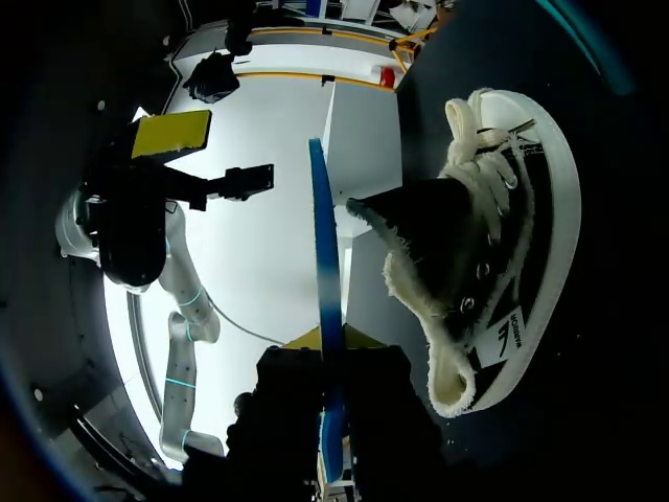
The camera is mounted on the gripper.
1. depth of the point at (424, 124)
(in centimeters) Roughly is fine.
approximately 29 cm
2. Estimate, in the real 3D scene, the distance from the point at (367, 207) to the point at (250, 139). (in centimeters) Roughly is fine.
approximately 178 cm
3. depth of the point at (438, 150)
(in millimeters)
approximately 258 mm
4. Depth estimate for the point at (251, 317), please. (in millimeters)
approximately 1570 mm
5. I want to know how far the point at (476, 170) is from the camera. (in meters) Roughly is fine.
approximately 0.09 m
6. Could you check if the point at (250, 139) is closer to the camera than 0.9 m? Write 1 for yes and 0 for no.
0
